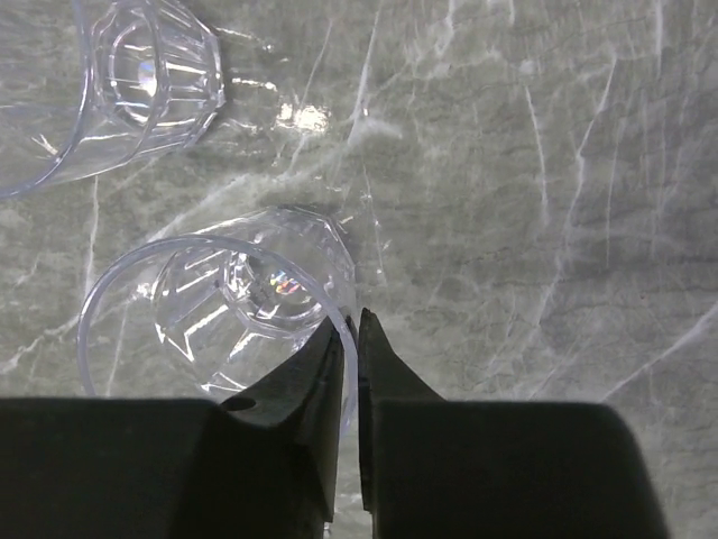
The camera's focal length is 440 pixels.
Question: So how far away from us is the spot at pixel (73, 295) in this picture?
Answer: about 24.3 centimeters

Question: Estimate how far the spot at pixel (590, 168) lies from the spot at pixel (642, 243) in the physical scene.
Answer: about 3.9 centimeters

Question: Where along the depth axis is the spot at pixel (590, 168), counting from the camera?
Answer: about 17.9 centimeters

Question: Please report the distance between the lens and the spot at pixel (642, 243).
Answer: about 18.4 centimeters

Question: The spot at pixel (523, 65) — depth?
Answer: about 17.2 centimeters

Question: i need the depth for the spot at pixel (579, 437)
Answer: about 3.2 centimeters

